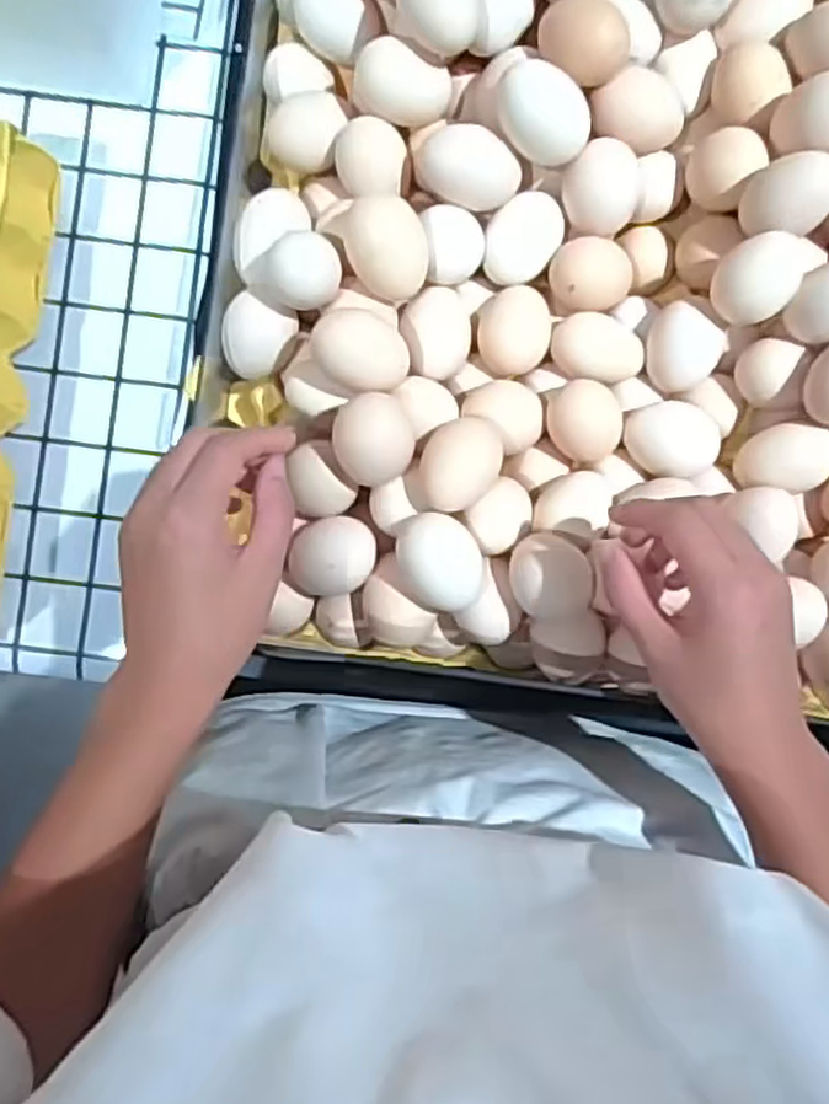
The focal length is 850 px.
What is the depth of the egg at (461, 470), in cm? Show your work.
Edges: (461, 417), (461, 512)
Real size ≈ 5.2 cm
Size in pixels = 512 − 417 = 95 px
Distance from the camera = focal length × real size ÷ size in pixels = 850 × 5.2 ÷ 95 = 46.5 cm
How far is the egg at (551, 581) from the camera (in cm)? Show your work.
Edges: (551, 533), (551, 619)
Real size ≈ 4.7 cm
Size in pixels = 619 − 533 = 86 px
Distance from the camera = focal length × real size ÷ size in pixels = 850 × 4.7 ÷ 86 = 46.5 cm
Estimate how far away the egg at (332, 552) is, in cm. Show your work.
Edges: (287, 557), (376, 557)
Real size ≈ 5.0 cm
Size in pixels = 376 − 287 = 89 px
Distance from the camera = focal length × real size ÷ size in pixels = 850 × 5.0 ÷ 89 = 47.8 cm
